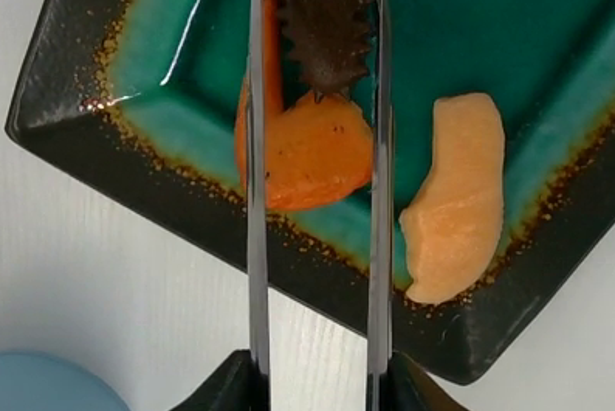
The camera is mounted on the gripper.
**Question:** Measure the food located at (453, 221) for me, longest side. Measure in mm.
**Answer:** 74

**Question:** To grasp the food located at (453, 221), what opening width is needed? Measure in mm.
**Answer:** 31

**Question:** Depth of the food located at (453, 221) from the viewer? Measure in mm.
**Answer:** 221

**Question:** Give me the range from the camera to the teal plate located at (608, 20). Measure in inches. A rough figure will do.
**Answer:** 8

